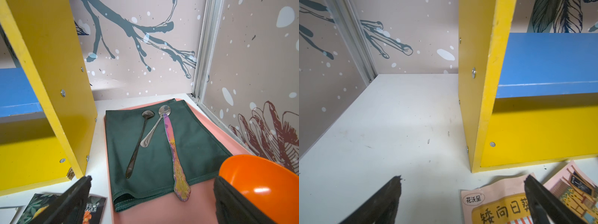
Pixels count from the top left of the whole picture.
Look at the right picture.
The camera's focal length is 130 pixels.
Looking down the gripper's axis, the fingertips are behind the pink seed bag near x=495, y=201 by 32 mm.
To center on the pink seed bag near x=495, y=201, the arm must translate right.
